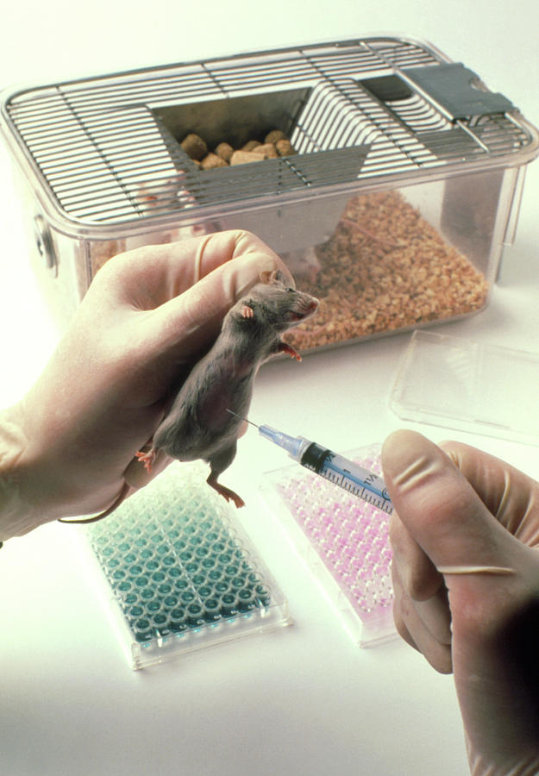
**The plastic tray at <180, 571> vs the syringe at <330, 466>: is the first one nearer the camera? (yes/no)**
no

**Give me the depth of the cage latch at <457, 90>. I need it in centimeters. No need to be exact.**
approx. 85 centimeters

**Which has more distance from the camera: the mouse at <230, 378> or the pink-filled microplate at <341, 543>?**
the pink-filled microplate

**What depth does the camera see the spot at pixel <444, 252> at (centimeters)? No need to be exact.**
approx. 86 centimeters

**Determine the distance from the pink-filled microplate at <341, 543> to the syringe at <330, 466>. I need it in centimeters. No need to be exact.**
approx. 14 centimeters

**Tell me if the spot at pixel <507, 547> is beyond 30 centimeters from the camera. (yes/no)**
yes

